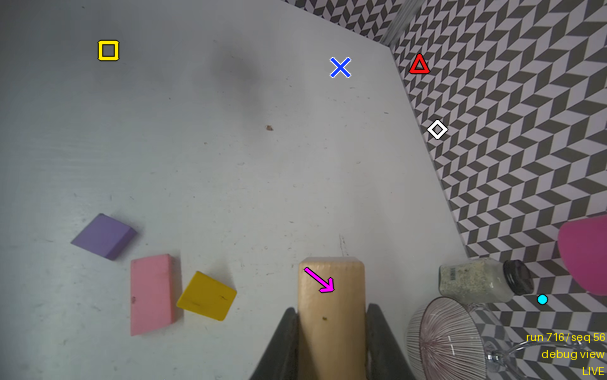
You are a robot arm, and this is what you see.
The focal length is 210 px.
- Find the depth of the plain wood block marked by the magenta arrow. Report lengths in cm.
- It's 8.1 cm away.
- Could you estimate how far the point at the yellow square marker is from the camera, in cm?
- 27.3 cm or so.
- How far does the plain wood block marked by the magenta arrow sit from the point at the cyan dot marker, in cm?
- Around 45.8 cm.
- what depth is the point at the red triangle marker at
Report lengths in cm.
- The depth is 53.6 cm.
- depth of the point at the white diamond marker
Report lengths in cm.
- Close to 49.6 cm.
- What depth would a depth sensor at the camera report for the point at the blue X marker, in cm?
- The point at the blue X marker sits about 48.2 cm away.
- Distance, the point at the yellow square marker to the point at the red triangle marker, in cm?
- I get 59.8 cm.
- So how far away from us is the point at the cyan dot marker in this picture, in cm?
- Estimated at 34.7 cm.
